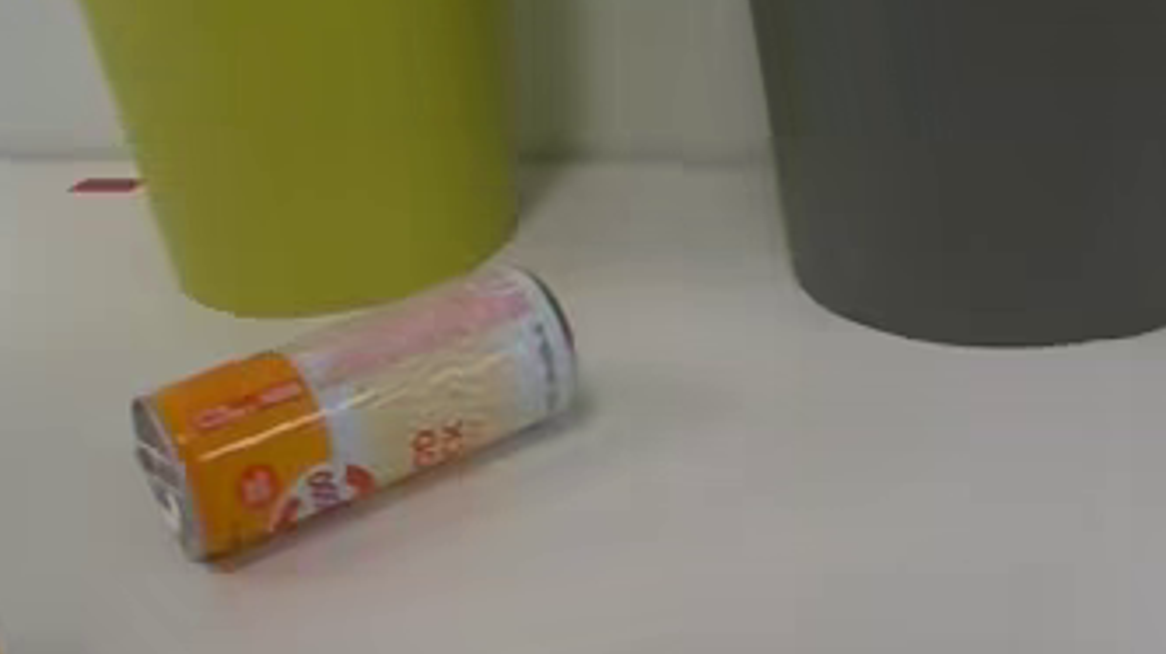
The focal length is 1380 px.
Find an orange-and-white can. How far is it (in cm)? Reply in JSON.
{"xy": [225, 459], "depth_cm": 39.0}
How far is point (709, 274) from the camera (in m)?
0.545
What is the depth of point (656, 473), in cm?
42.2
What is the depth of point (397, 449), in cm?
41.5
